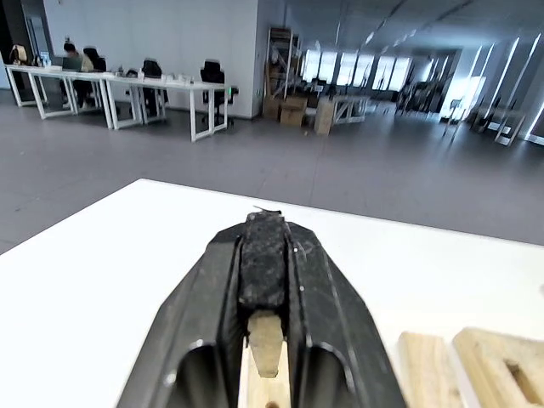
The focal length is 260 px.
1. What distance separates point (409, 391) from the camera? Roughly is fine.
Roughly 197 millimeters.
2. Camera-wise, point (53, 256) or point (297, 252), which is closer?
Looks like point (297, 252).
3. I want to know how far point (218, 246) is from the camera. Roughly is fine.
I'd estimate 71 millimeters.
